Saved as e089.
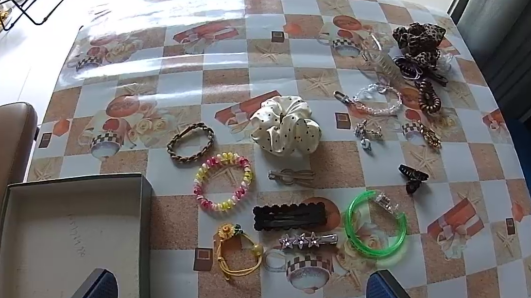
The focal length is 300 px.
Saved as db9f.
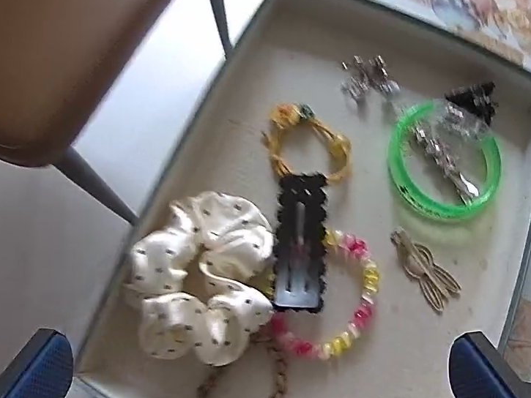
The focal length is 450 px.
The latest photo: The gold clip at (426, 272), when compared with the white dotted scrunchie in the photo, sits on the right.
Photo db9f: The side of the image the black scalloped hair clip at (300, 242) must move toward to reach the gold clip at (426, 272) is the right.
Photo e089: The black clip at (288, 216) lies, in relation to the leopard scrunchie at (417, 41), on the left side of it in the image.
